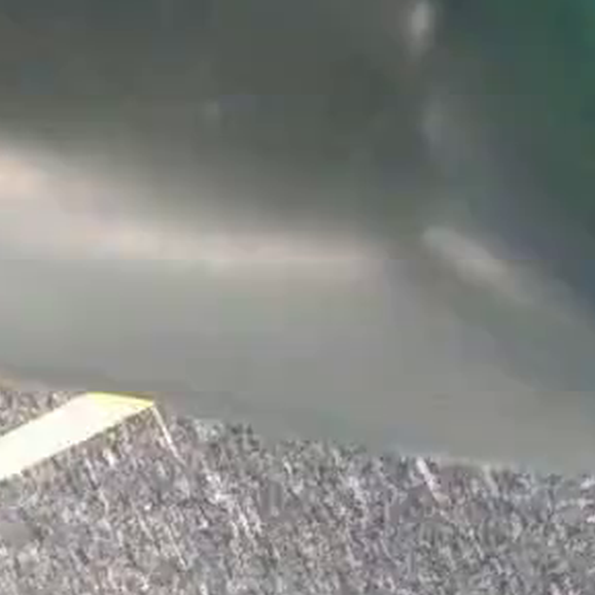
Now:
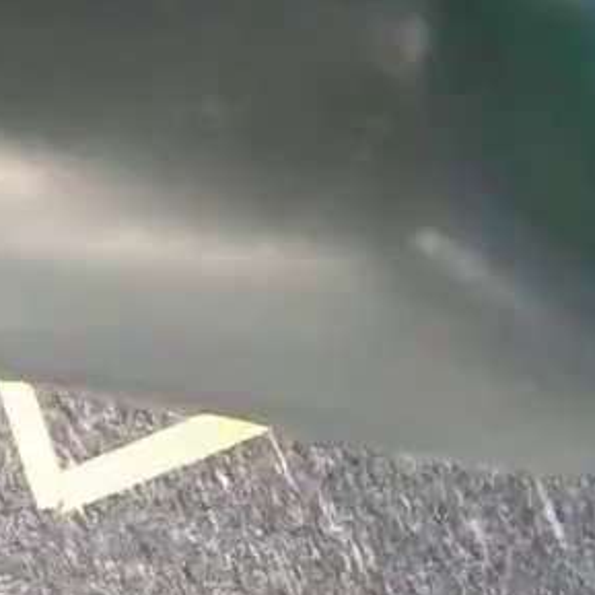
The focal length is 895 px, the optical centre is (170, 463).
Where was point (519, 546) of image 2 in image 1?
[397, 500]
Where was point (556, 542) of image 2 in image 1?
[430, 493]
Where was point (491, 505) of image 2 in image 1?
[366, 463]
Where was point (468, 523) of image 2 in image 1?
[347, 482]
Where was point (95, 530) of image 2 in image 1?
out of view
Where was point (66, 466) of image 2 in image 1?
out of view
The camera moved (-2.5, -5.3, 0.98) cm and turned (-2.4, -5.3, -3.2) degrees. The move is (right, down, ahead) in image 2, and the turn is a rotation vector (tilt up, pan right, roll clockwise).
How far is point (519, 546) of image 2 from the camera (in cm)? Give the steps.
Match in image 1: (397, 500)
Lens distortion: small
With the camera's turn undone = (397, 500) rotated by (2.4, 5.3, 3.2) degrees = (486, 478)
Parallax in y = 478 - 546 = -68 px
Pixels from centre = 478 - 463 = 15 px
Depth = (focal length × move down - pixels from centre × move ahead) / parallax = (895 × (-5.3) - 15 × 0.98) / (-68) = (-4743.5 - 14.7) / (-68) = -4758.2 / (-68) = 70.0 cm
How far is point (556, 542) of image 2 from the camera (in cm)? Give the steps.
Match in image 1: (430, 493)
Lens distortion: small
With the camera's turn undone = (430, 493) rotated by (2.4, 5.3, 3.2) degrees = (521, 473)
Parallax in y = 473 - 542 = -69 px
Pixels from centre = 473 - 463 = 10 px
Depth = (focal length × move down - pixels from centre × move ahead) / parallax = (895 × (-5.3) - 10 × 0.98) / (-69) = (-4743.5 - 9.8) / (-69) = -4753.3 / (-69) = 68.9 cm
